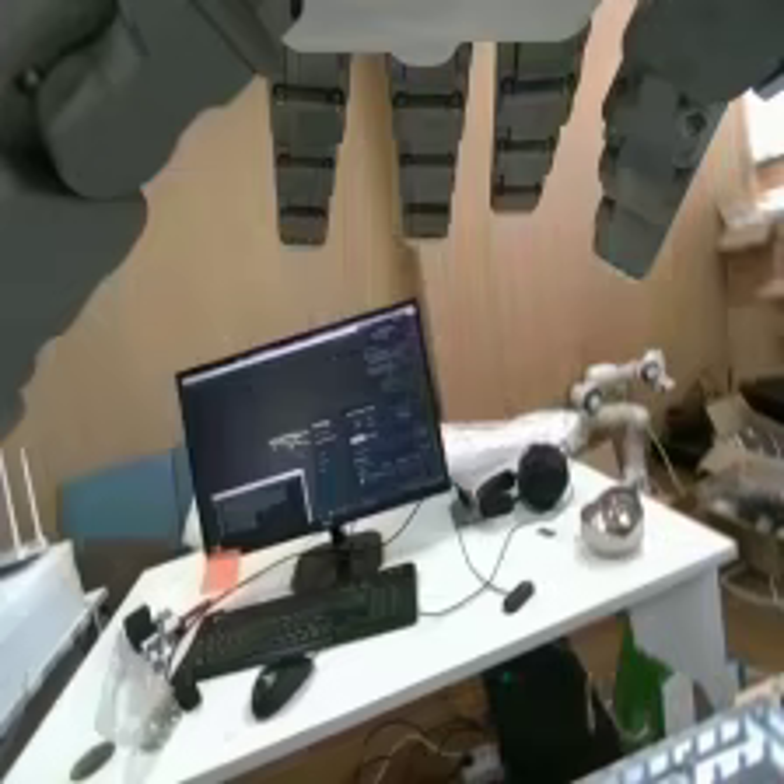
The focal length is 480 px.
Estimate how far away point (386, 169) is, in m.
2.742
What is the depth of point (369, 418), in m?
1.045
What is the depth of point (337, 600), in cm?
91.5
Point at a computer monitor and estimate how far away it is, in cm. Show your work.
Location: (330, 428)
Opposite edges: (195, 478), (439, 429)
Size in the image = √((439 − 195)² + (478 − 429)²) = 249 px
True size ≈ 53.4 cm
Depth = focal length × true size ÷ size in the image = 480 × 53.4 ÷ 249 = 102.9 cm
